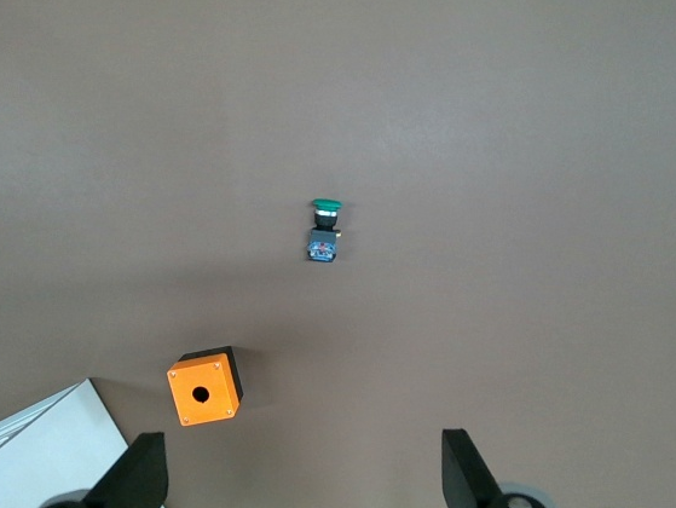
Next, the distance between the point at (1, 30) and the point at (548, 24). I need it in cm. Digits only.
68.4
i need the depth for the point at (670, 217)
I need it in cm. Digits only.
61.8
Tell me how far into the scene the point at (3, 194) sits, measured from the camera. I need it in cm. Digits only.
61.9
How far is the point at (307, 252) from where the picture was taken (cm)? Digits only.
62.9
